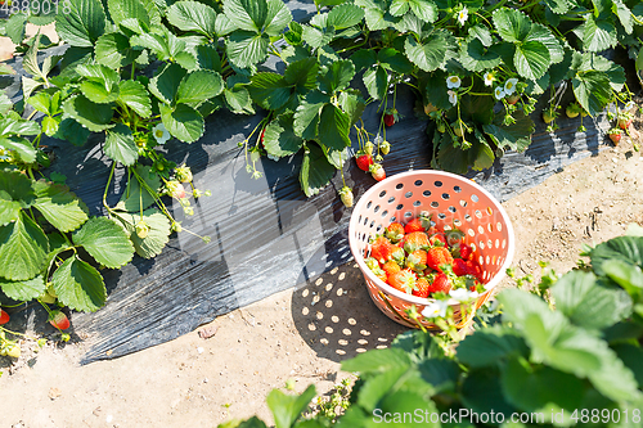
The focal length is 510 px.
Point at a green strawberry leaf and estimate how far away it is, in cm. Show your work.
Pixel: (104, 242)
Endpoints: (82, 226), (130, 260)
Span in pixels = √((130 − 82)² + (260 − 226)²) = 59 px
Physical span ≈ 8.0 cm
Distance from the camera = focal length × physical span / span in pixels = 510 × 8.0 / 59 = 69.2 cm
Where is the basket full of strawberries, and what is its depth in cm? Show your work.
Pixel: (430, 242)
Endpoints: (349, 240), (513, 244)
Span in pixels = √((513 − 349)² + (244 − 240)²) = 164 px
Physical span ≈ 25.5 cm
Distance from the camera = focal length × physical span / span in pixels = 510 × 25.5 / 164 = 79.3 cm
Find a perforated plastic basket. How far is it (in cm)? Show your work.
Pixel: (445, 216)
Endpoints: (349, 231), (512, 228)
Span in pixels = √((512 − 349)² + (231 − 228)²) = 163 px
Physical span ≈ 25.4 cm
Distance from the camera = focal length × physical span / span in pixels = 510 × 25.4 / 163 = 79.5 cm
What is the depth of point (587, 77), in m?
0.85
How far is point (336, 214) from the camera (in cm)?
84.2
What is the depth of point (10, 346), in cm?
73.7
